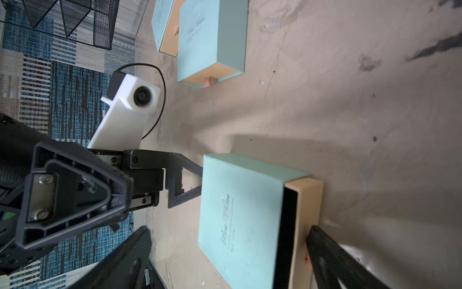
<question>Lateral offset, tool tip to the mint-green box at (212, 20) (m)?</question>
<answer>left by 0.016 m</answer>
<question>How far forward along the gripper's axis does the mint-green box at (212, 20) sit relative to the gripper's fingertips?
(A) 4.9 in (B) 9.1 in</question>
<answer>A</answer>
